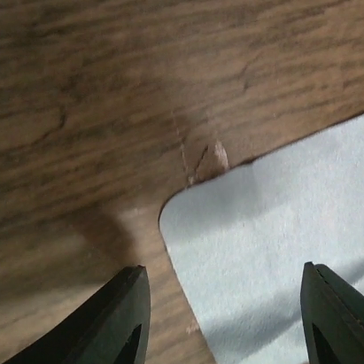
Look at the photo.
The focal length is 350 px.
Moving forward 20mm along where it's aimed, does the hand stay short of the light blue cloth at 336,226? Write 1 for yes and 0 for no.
1
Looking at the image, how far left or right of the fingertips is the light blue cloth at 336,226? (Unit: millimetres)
Right: 42mm
